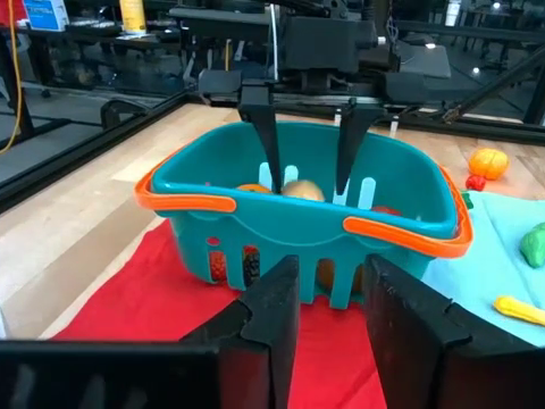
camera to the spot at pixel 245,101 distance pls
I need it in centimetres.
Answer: Along the camera's viewing axis, the spot at pixel 245,101 is 29 centimeters out.
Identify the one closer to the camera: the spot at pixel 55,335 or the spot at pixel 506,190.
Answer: When the spot at pixel 55,335 and the spot at pixel 506,190 are compared by distance to the camera, the closer is the spot at pixel 55,335.
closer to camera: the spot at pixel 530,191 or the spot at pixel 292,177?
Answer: Depth-wise, of the spot at pixel 530,191 and the spot at pixel 292,177, the nearer is the spot at pixel 292,177.
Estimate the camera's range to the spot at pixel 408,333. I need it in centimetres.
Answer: The range from the camera to the spot at pixel 408,333 is 7 centimeters.
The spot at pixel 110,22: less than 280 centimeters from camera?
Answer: yes
